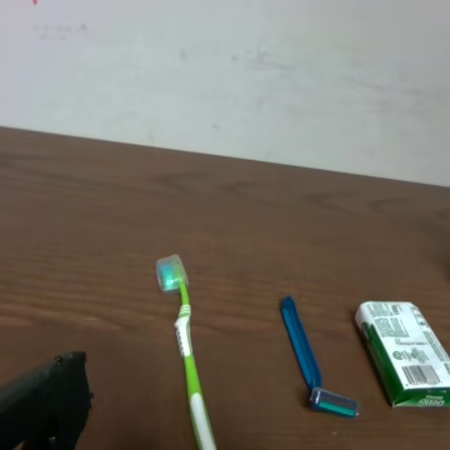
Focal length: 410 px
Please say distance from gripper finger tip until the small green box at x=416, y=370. 233 mm
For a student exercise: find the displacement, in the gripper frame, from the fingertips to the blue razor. Right 37 mm, down 154 mm and forward 123 mm
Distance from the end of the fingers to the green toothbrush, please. 263 mm
